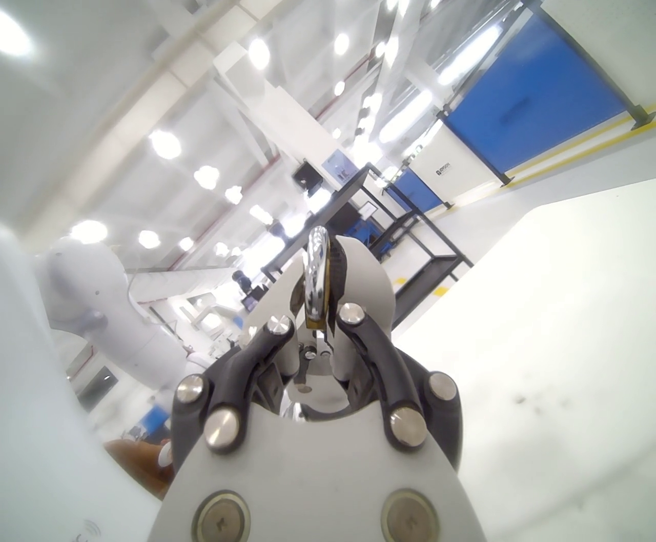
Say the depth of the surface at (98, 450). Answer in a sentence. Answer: Its depth is about 0.19m.
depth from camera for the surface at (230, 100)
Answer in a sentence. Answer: The depth is 3.58m.
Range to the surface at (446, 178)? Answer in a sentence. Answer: The depth is 3.44m.
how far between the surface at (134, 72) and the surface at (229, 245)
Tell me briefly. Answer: Roughly 3.69m.
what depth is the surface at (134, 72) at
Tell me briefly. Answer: Roughly 2.53m from the viewpoint.
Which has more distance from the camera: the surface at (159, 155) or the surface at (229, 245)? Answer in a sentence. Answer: My answer is the surface at (229, 245).
